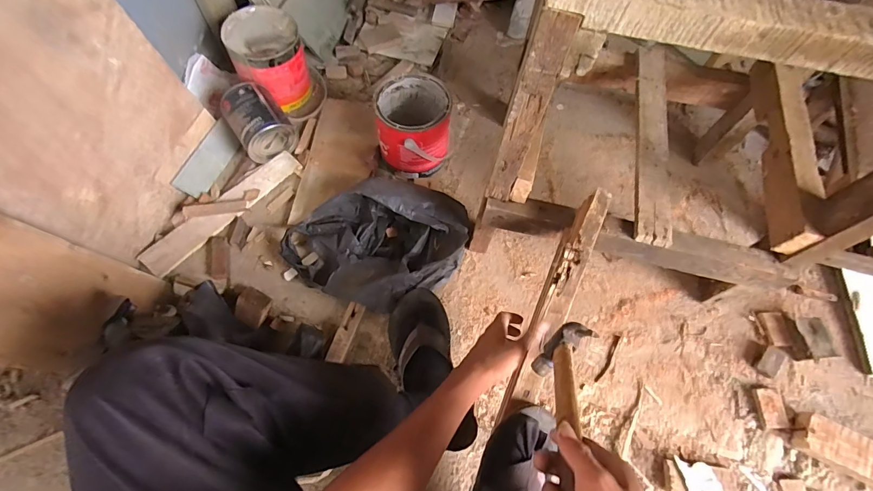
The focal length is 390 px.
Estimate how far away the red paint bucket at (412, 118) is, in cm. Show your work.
Endpoints: (412, 73), (412, 178)
Real span: about 22.0 cm
Span in pixels = 178 - 73 = 105 px
Distance from the camera = focal length * real span / span in pixels = 390 * 22.0 / 105 = 81.7 cm
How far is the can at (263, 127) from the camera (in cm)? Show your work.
Endpoints: (234, 85), (279, 154)
Real span: about 17.6 cm
Span in pixels = sqrt((279 - 234)^2 + (154 - 85)^2) = 82 px
Distance from the camera = focal length * real span / span in pixels = 390 * 17.6 / 82 = 83.7 cm
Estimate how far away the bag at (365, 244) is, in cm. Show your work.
Endpoints: (281, 241), (469, 240)
Real span: about 35.5 cm
Span in pixels = sqrt((469 - 281)^2 + (241 - 240)^2) = 188 px
Distance from the camera = focal length * real span / span in pixels = 390 * 35.5 / 188 = 73.6 cm
